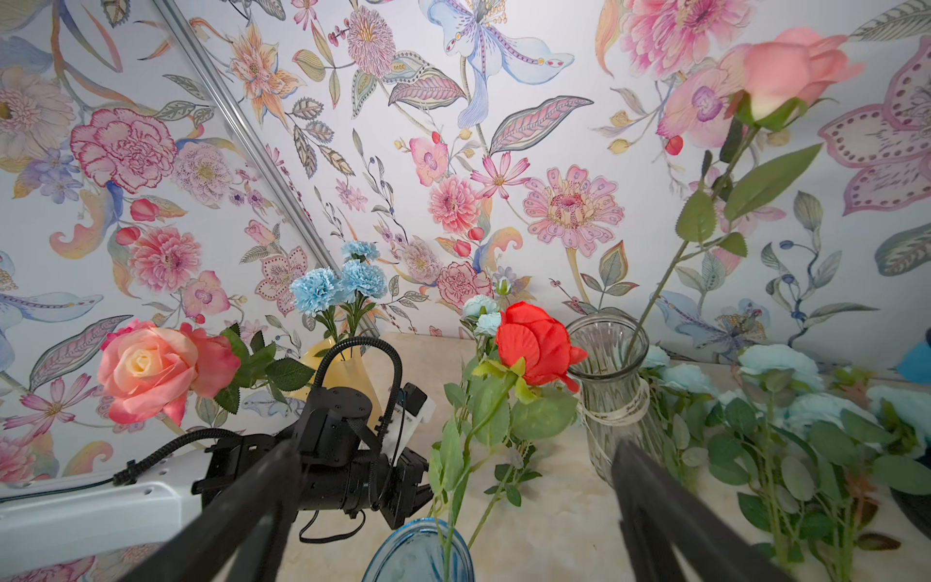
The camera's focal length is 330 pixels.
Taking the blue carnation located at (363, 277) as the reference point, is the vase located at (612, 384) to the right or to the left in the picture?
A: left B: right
B
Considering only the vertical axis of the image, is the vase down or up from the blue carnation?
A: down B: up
A
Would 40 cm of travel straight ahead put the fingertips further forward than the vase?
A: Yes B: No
A
